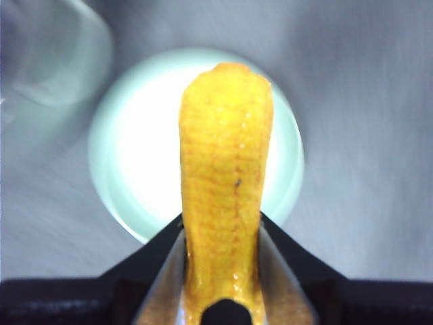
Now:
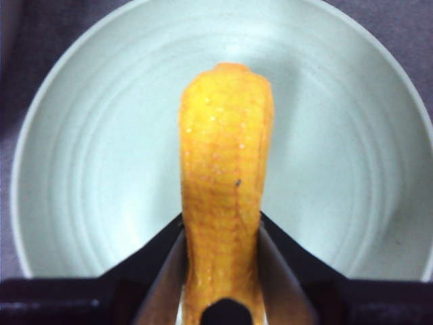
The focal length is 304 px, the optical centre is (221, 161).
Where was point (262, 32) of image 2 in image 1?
hidden
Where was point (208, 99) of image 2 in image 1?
moved
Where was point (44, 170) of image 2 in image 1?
[109, 144]
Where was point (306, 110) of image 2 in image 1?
hidden
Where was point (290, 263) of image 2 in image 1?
on the gripper
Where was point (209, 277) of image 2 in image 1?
moved
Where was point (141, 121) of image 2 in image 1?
[157, 118]
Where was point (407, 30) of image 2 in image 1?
[300, 72]
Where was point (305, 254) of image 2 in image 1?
on the gripper
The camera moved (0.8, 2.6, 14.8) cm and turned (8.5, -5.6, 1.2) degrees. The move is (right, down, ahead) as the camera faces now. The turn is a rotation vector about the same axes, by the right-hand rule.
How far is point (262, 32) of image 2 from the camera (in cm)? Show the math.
In image 1: hidden, so can't triangulate
Estimated depth ≈ 15.6 cm
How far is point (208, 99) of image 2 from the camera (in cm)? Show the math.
In image 1: it moved, so can't triangulate
Estimated depth ≈ 10.2 cm
